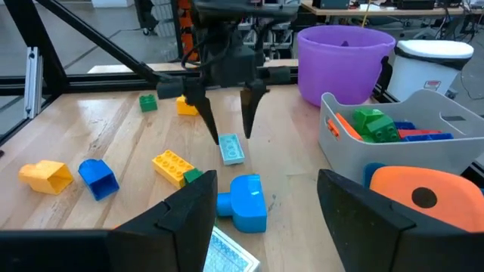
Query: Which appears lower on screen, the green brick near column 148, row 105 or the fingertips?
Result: The fingertips.
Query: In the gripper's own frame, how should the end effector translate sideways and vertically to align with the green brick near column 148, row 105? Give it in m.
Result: Left: 0.204 m, then down: 0.059 m.
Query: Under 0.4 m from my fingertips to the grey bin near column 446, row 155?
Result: Yes.
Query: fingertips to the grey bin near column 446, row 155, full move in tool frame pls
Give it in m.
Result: Right: 0.242 m, then down: 0.072 m, then forward: 0.178 m.
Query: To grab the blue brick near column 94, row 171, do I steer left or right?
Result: Left.
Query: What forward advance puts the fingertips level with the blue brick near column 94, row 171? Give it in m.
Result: 0.185 m.
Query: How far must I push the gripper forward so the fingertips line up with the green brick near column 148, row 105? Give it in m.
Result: 0.392 m.
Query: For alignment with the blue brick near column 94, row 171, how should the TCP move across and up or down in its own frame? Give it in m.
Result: Left: 0.205 m, then down: 0.098 m.
